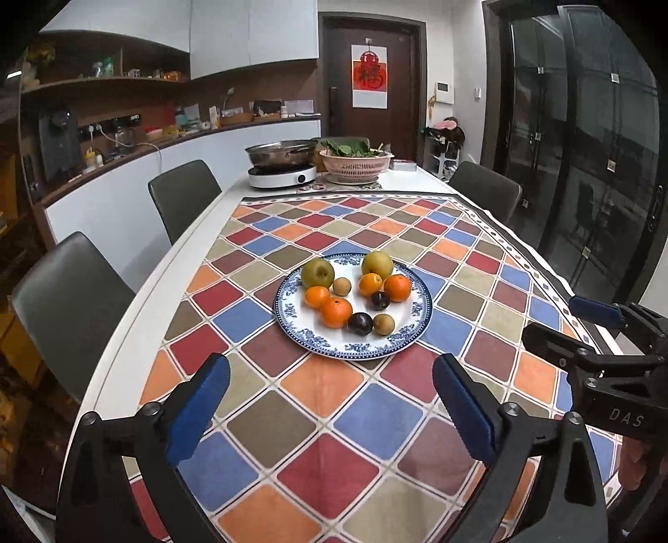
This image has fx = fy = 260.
### From the camera's viewpoint, is the surface at (254, 219) closer in than the surface at (144, 126)? (Y/N)
Y

### Is the surface at (147, 226) located more distant from the camera compared to the surface at (156, 128)? (Y/N)
N

### How far does the camera sit from the surface at (171, 239)?
I'd say 74.6 centimetres.

### Determine whether the surface at (210, 370) or the surface at (263, 217) is closer to the camera.
That would be the surface at (210, 370).

### What's the as-the-crow-flies distance from the surface at (144, 126) to the surface at (147, 226)?
That's roughly 99.6 centimetres.

### How far off is the surface at (171, 239) from the surface at (263, 217)?
38.9 centimetres

